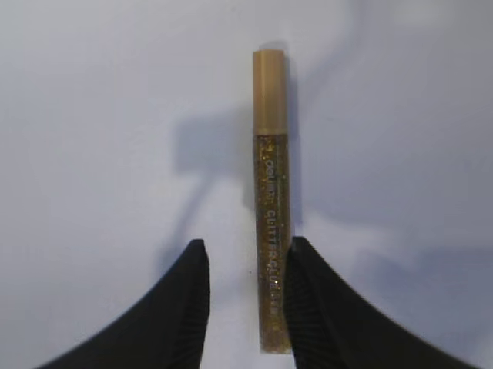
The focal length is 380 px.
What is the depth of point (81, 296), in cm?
18.3
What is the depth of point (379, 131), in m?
0.161
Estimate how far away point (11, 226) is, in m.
0.181
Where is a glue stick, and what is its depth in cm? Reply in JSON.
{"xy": [269, 222], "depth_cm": 15.6}
